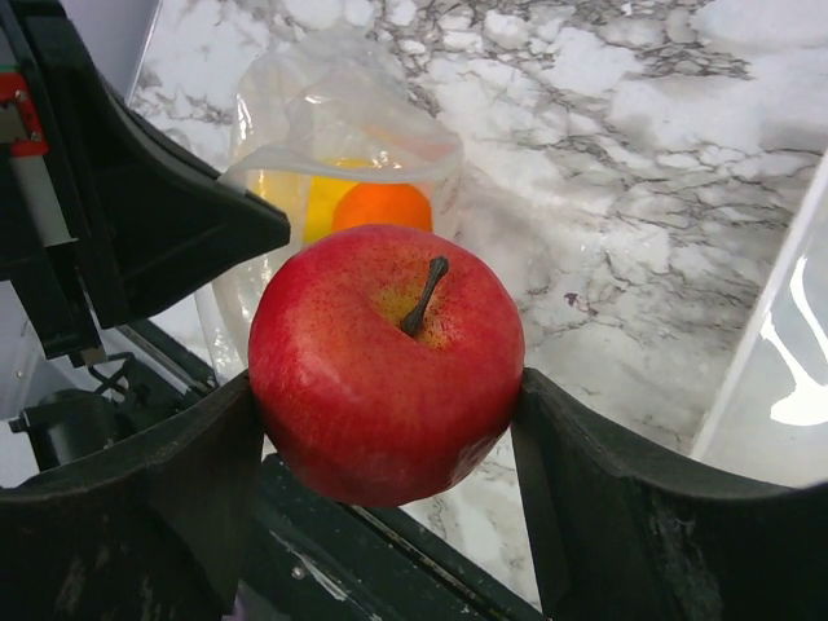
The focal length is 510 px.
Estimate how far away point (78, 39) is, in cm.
12.4
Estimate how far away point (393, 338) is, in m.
0.118
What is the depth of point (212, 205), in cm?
19.0
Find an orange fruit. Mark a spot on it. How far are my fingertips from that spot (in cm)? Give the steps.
Where the fingertips would meet: at (398, 380), depth ≈ 14.9 cm
Orange fruit: at (369, 203), depth ≈ 33.2 cm
Forward = object depth - fingertip depth = 33.2 - 14.9 = 18.3 cm
Right of the fingertips ≈ -2.6 cm
Down from the fingertips ≈ -9.2 cm
Total distance = √(forward² + right² + down²) = √(18.3² + (-2.6)² + (-9.2)²) = 20.6 cm
